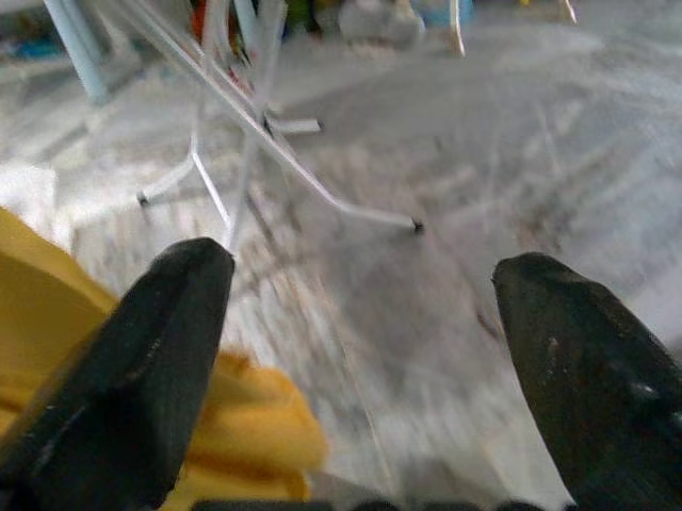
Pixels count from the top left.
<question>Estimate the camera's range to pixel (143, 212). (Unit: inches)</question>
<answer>47.2</answer>
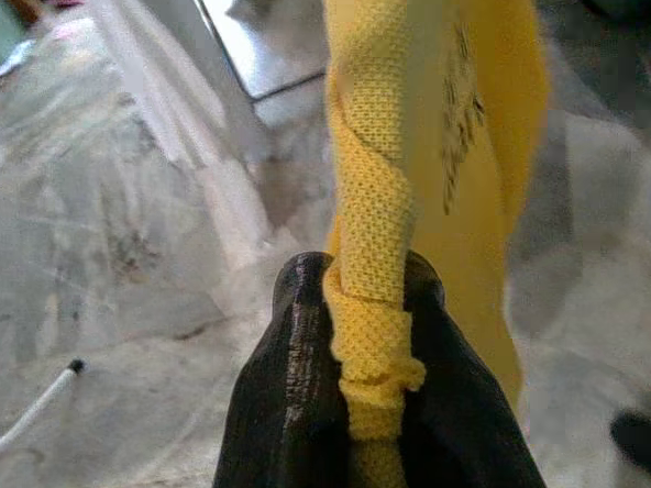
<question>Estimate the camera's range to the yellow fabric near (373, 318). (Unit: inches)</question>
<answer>2.3</answer>
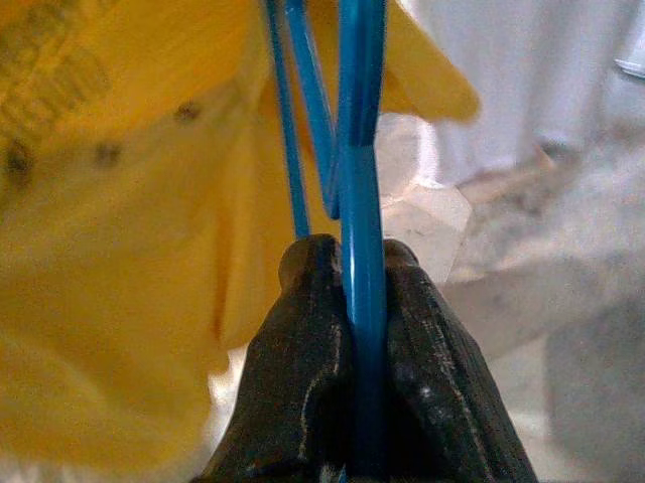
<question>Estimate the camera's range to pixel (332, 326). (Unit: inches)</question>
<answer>2.5</answer>
